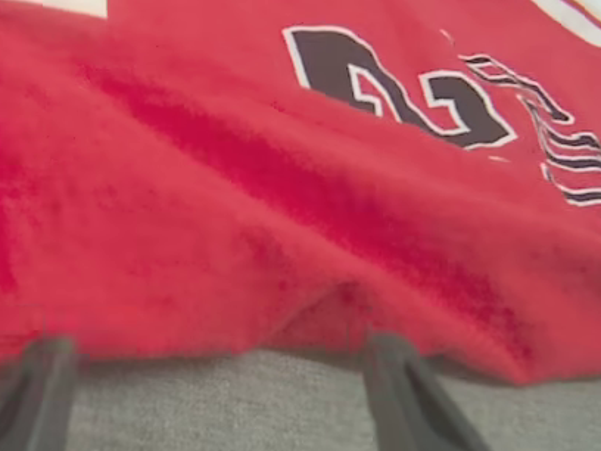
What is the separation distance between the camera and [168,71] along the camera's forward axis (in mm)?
163

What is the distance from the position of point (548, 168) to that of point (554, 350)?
0.085 metres

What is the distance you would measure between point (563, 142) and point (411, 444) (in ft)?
0.749

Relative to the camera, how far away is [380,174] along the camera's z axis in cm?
17.4

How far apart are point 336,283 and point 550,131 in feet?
0.558

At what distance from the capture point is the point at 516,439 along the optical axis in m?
0.186

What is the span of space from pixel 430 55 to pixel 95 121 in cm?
15.3

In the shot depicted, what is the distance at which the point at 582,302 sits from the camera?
0.652ft

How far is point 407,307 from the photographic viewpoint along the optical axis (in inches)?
6.57

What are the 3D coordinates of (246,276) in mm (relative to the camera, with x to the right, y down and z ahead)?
(-11, 10, 142)

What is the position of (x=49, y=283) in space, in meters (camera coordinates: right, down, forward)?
(-0.045, 0.011, 0.127)

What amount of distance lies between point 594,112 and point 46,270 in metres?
0.266

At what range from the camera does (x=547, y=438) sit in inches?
7.59

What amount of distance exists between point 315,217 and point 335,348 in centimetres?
3.0

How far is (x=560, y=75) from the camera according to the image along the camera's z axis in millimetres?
333

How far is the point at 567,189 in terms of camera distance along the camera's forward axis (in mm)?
260

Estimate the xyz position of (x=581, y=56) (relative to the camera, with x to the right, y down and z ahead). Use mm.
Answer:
(132, -79, 361)

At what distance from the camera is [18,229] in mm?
128
